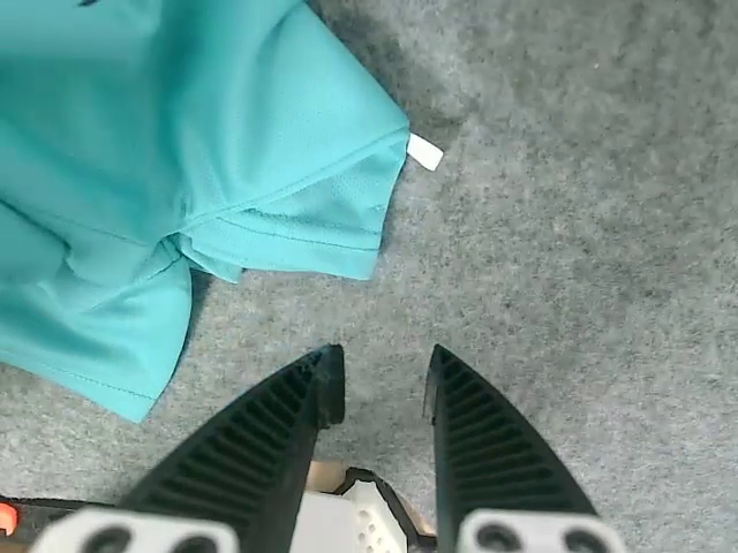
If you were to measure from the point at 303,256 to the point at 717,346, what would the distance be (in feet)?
0.600

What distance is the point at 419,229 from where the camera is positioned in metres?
0.205

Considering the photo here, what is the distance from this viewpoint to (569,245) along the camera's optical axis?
20.7 centimetres

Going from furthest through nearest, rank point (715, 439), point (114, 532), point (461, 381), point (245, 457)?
1. point (715, 439)
2. point (461, 381)
3. point (245, 457)
4. point (114, 532)

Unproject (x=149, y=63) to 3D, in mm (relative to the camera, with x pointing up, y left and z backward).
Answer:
(70, 76, -171)

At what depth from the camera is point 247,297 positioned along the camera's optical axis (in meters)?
0.222

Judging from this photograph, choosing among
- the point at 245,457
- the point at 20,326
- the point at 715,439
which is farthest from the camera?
the point at 715,439

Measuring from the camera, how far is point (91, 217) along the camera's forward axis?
183 millimetres

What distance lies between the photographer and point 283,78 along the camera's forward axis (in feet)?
0.551

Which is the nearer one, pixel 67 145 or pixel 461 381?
pixel 461 381

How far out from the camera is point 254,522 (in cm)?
8.0

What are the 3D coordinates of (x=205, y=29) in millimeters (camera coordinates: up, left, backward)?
(79, 56, -166)

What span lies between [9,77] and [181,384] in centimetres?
14.1

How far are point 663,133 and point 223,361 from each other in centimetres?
20.1

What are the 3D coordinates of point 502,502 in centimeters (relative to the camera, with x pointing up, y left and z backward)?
(-3.6, -1.9, -8.3)

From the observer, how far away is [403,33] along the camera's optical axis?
6.79 inches

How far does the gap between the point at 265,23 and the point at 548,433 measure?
215 mm

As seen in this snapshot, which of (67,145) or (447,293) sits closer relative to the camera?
(67,145)

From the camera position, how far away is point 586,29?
17.0cm

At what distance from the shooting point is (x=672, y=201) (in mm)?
197

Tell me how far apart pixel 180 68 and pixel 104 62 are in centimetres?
2.4

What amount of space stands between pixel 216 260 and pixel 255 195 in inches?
1.52

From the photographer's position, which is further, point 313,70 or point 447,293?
point 447,293
